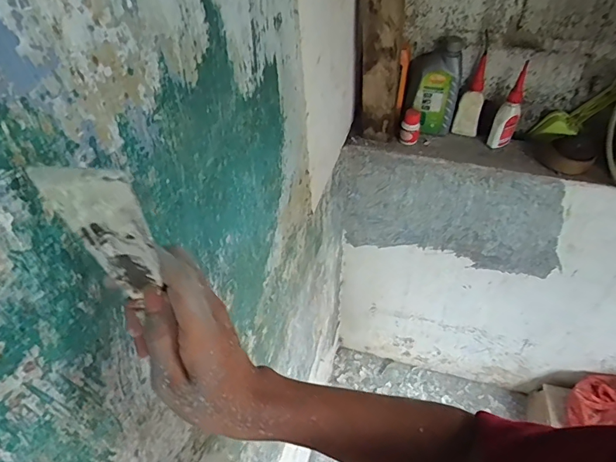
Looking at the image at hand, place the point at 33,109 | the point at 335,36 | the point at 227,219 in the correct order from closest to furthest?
the point at 33,109 < the point at 227,219 < the point at 335,36

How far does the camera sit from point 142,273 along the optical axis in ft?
0.839

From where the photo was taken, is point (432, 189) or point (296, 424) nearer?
point (296, 424)

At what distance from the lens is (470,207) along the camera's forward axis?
3.361 ft

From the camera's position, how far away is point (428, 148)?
991 millimetres

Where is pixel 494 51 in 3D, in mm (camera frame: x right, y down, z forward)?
(388, -372, 909)

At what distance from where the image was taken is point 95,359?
1.041ft

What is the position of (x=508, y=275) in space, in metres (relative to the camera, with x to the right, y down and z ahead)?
(0.520, 0.116, 1.135)

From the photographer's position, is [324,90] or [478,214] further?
[478,214]

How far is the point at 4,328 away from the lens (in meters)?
0.240

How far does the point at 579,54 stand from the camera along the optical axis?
0.844 m

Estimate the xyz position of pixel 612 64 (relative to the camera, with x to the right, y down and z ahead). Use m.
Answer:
(0.595, -0.326, 0.854)

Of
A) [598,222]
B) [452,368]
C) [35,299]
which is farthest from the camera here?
[452,368]

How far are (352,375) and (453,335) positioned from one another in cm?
40.5

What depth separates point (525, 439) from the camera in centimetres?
33.2

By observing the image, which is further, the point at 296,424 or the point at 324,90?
the point at 324,90

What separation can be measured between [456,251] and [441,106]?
37.8 centimetres

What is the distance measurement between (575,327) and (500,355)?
0.270 m

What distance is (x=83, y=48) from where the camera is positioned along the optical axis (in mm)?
255

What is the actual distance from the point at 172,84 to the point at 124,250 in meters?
0.158

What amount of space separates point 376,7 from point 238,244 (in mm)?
526

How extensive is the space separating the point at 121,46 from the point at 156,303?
167 millimetres

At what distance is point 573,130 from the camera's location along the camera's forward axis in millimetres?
959
